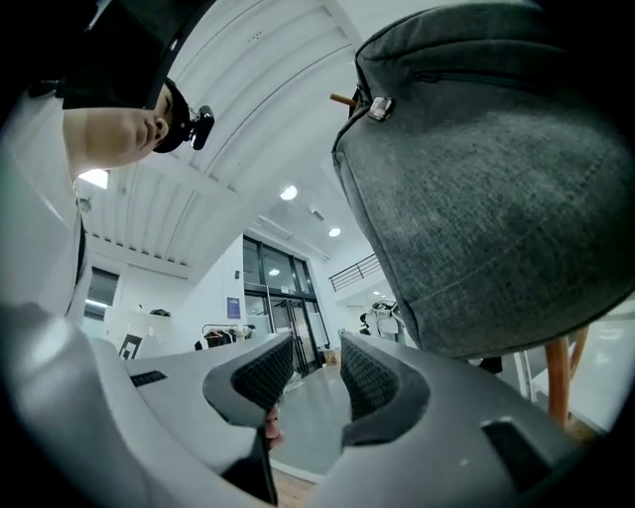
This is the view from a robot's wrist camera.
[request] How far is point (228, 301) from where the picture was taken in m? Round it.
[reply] 2.6
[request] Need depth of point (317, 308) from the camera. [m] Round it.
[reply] 5.4
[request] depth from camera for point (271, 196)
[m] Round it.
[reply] 1.4
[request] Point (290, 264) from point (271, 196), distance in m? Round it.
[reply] 4.2
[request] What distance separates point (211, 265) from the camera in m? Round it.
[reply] 2.0
